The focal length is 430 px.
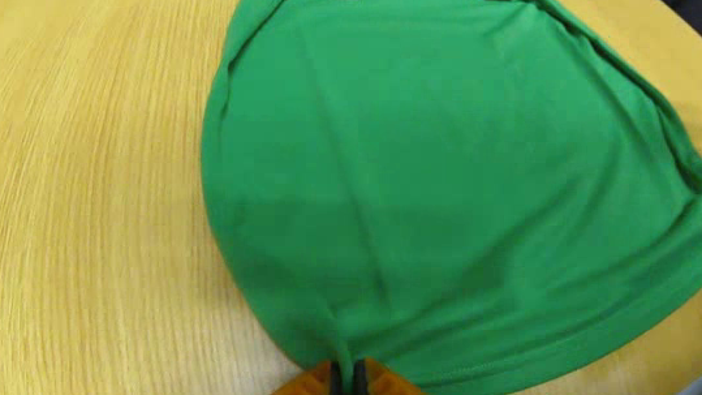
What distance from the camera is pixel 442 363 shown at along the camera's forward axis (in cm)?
15.3

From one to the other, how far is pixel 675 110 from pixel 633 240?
209 millimetres

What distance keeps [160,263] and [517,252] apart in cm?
16.0

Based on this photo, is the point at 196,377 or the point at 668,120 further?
the point at 668,120

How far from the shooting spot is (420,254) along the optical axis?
0.584 feet

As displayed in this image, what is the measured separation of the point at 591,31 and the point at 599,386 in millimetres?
343

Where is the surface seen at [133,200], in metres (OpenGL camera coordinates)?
(-0.101, -0.001, -0.175)

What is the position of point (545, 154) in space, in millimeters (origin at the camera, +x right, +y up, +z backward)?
(112, 29, -222)

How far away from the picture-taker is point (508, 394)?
14.9 centimetres

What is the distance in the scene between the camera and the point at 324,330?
154 mm

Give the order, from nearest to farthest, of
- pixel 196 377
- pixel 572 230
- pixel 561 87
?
pixel 196 377 < pixel 572 230 < pixel 561 87

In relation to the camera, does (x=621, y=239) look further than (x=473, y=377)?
Yes

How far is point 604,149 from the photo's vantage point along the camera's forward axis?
0.23 m

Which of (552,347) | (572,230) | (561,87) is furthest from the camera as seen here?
(561,87)

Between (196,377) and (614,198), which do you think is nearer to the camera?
(196,377)

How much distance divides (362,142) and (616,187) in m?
0.16

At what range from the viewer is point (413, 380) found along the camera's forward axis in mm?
149

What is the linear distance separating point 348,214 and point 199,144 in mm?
86

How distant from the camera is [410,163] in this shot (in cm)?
20.6

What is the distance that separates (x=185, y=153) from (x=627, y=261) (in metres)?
0.24

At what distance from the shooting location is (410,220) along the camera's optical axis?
0.615 feet

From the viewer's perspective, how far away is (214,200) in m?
0.18

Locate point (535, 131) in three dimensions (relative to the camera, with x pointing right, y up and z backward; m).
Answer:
(0.112, 0.046, -0.232)
